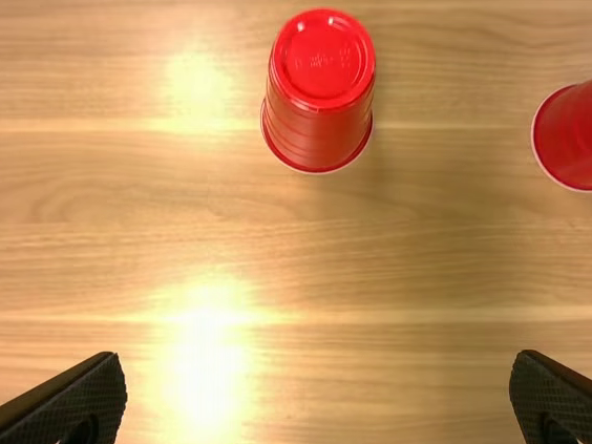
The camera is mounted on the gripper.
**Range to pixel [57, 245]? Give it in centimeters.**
34.5

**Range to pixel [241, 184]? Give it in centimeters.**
34.6

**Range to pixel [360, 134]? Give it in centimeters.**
31.1

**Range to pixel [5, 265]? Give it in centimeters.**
34.5

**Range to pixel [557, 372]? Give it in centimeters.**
7.0

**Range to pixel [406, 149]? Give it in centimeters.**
34.7

